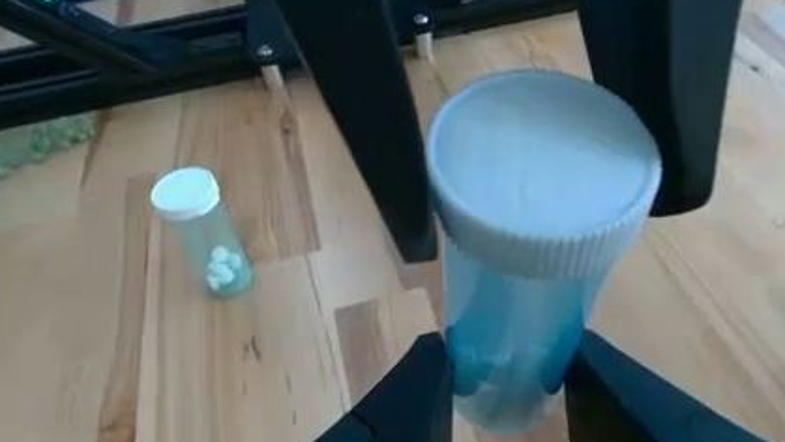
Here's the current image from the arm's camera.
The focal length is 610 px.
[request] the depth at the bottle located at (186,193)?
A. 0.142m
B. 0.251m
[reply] B
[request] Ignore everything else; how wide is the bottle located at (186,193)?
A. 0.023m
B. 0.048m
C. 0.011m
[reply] A
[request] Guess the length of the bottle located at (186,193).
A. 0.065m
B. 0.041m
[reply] A
